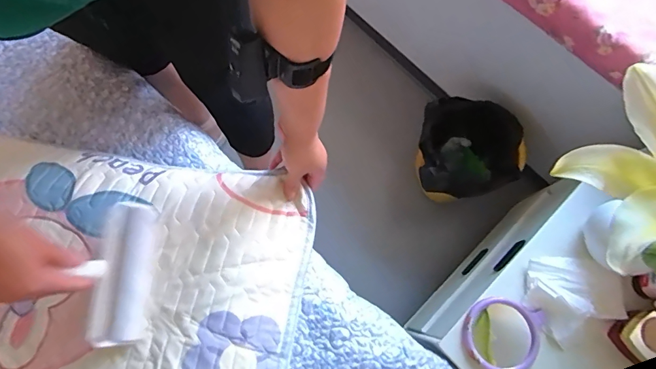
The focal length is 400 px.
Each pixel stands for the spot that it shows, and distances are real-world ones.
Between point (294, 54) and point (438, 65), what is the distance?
2.869ft

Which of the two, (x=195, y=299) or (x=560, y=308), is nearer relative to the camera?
(x=195, y=299)

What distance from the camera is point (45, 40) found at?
0.732 metres

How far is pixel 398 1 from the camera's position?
116.1 cm

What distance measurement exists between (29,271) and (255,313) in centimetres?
25.2

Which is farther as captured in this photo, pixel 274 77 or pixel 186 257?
pixel 186 257

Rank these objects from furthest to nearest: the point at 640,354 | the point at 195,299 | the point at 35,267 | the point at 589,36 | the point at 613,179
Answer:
the point at 589,36 → the point at 640,354 → the point at 195,299 → the point at 35,267 → the point at 613,179

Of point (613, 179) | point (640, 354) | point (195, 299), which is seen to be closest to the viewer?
point (613, 179)

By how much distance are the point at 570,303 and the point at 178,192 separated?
610 mm

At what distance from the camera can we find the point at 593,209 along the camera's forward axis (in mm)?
626

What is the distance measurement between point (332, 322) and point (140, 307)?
267mm

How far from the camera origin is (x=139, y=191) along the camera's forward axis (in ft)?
1.893

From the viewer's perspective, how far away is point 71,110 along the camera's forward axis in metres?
0.706

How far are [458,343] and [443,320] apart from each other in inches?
9.93

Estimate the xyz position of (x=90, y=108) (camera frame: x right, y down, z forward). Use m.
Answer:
(-0.414, -0.133, 0.704)

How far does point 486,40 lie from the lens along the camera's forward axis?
104.1 centimetres

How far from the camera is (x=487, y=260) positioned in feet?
2.863

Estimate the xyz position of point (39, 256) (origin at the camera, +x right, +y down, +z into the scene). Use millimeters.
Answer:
(-294, 73, 411)

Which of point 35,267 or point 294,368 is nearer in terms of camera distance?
point 35,267

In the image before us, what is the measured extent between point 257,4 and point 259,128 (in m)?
0.506

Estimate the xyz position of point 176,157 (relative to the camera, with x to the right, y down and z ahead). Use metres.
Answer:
(-0.258, -0.046, 0.686)

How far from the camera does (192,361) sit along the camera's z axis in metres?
0.504

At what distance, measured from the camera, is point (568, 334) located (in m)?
0.626
